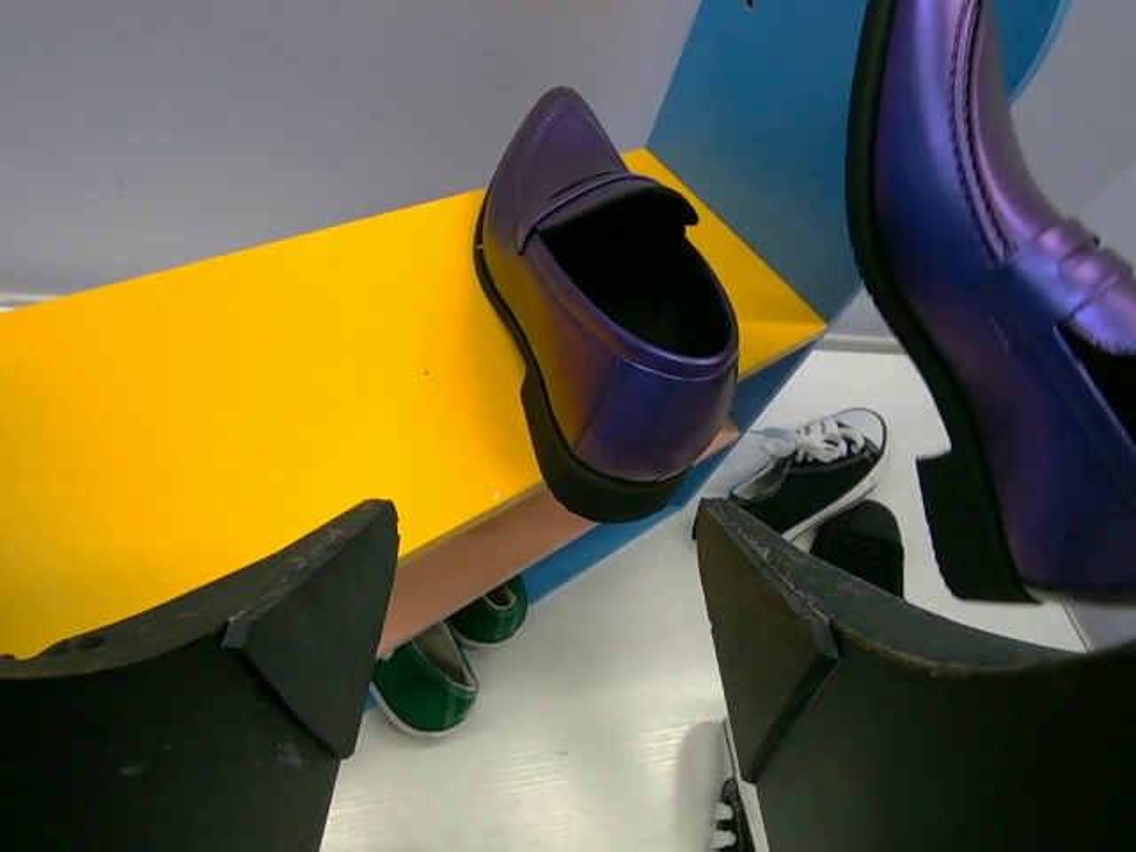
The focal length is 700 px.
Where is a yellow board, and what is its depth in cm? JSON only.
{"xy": [203, 409], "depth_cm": 31.9}
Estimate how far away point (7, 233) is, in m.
0.601
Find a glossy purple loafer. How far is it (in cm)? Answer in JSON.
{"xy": [1007, 302], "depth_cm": 27.1}
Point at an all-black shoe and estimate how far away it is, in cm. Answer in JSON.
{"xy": [861, 542], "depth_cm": 66.8}
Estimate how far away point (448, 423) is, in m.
0.349
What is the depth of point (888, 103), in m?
0.277
